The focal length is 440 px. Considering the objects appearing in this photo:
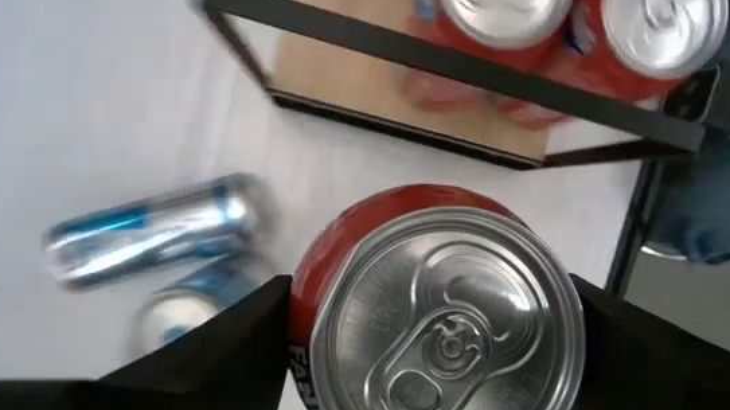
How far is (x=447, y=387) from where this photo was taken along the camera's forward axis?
86 mm

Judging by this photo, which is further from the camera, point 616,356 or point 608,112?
point 608,112

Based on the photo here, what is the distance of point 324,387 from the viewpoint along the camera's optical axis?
83mm

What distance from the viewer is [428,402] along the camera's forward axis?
0.09 metres

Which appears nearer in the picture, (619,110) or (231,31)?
(619,110)

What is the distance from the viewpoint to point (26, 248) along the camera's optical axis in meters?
0.33

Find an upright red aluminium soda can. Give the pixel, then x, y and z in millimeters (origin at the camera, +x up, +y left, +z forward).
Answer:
(433, 324), at (-24, -14, 86)

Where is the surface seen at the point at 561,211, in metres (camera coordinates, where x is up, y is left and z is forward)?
(-0.006, -0.163, 0.358)

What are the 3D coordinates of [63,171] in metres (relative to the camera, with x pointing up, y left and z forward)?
(0.025, 0.229, 0.332)

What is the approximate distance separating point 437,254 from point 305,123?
27.3 centimetres

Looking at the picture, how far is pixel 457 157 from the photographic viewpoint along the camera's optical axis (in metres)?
0.35

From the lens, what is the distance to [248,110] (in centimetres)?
34.0

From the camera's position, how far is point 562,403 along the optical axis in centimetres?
8.3

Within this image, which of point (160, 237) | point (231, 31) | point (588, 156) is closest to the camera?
point (231, 31)

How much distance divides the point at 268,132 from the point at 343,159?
62mm

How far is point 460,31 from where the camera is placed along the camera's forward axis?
18.5cm

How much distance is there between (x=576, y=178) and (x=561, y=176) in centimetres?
1.3

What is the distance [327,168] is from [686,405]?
0.30 m
